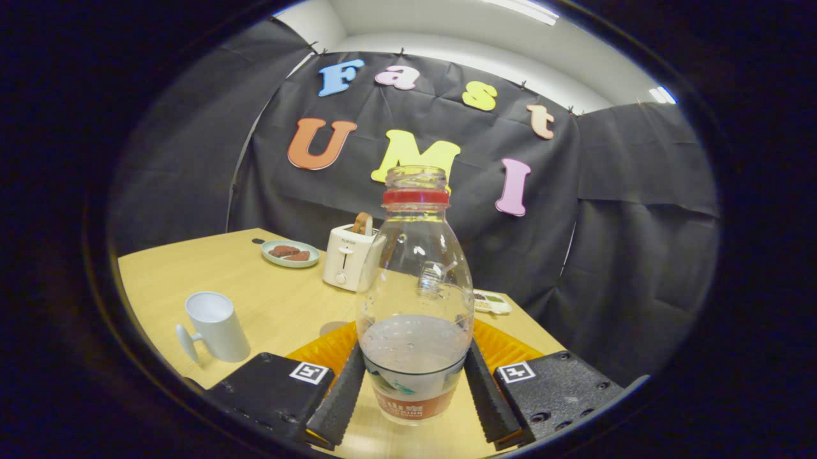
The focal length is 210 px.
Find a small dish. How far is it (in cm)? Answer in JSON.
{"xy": [493, 301], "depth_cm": 62.3}
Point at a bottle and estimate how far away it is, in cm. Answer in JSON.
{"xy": [415, 299], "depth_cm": 8.7}
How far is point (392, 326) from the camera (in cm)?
8.6
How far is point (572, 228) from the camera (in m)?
0.91
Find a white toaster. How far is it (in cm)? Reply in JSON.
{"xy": [346, 257], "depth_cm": 49.2}
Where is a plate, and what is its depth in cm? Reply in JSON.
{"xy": [290, 253], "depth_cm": 62.3}
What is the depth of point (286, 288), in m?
0.42
